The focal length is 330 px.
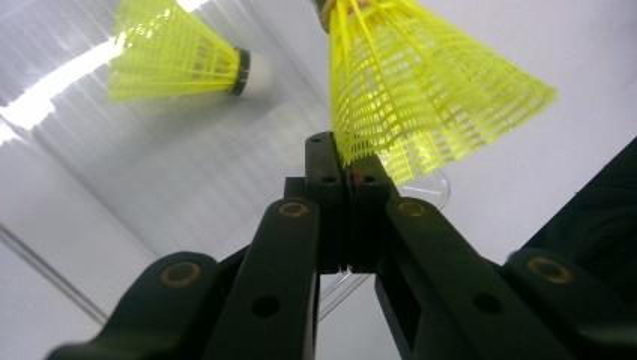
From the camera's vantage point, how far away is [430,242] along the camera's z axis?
0.068m

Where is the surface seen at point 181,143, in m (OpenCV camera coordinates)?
(-0.085, -0.023, 0.201)

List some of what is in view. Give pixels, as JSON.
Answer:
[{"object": "yellow shuttlecock", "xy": [419, 96]}]

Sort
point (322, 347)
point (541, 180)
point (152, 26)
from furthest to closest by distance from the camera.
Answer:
point (541, 180)
point (322, 347)
point (152, 26)

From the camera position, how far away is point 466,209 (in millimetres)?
256

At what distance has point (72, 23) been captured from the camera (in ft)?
0.593

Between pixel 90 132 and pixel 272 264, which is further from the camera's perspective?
pixel 90 132

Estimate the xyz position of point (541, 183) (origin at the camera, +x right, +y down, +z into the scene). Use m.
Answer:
(0.187, 0.003, 0.272)

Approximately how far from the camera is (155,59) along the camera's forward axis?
15.7cm

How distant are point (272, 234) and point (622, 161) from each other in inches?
17.24

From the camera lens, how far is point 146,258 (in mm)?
203

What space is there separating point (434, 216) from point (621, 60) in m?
0.328

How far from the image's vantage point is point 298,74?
0.702 feet

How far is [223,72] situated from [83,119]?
0.291ft

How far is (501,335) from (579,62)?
0.316 metres

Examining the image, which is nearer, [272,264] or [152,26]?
[272,264]

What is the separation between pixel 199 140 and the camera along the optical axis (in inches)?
8.00

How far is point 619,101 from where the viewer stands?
28.4 cm
